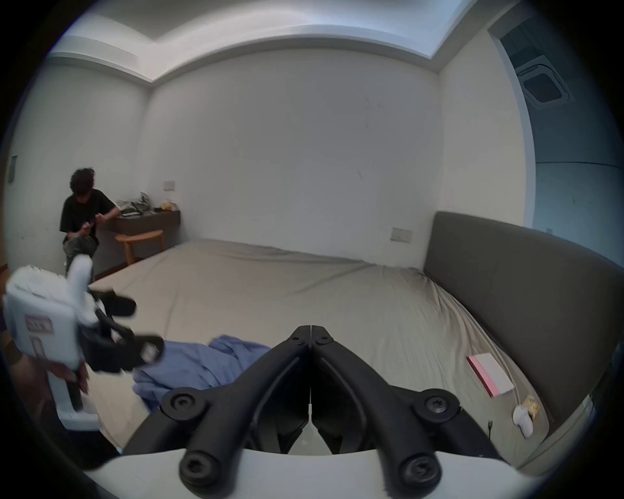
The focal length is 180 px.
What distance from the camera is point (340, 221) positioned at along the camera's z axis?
1.359 m

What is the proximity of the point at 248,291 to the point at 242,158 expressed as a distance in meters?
1.096

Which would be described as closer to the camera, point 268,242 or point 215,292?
point 215,292

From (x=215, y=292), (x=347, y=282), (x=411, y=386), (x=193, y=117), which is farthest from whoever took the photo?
(x=193, y=117)

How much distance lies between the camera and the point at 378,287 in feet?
3.218

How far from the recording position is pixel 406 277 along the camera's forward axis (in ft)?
3.808

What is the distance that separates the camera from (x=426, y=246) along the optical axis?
131.7cm

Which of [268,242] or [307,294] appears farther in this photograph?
[268,242]

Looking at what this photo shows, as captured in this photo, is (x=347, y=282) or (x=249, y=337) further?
(x=347, y=282)

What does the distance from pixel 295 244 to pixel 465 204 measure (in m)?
1.272

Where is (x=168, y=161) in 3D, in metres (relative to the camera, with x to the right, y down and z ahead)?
(-1.474, -0.901, 1.366)

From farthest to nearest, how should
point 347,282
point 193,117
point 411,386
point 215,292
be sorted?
point 193,117
point 347,282
point 215,292
point 411,386

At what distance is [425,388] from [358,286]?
26.06 inches

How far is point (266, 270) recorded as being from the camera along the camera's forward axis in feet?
3.406

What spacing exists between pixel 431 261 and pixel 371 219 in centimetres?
56.9

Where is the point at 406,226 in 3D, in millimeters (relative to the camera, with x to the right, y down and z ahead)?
(731, -184, 1306)

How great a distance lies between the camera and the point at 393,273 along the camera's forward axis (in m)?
1.233

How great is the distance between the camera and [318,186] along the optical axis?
1309 mm

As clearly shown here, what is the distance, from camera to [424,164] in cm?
116.6

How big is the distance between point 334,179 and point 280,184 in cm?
41.0

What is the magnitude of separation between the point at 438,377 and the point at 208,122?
2.207 meters

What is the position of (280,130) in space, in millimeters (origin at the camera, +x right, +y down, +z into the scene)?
(-244, -921, 1221)

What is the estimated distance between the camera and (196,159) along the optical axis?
4.389 ft
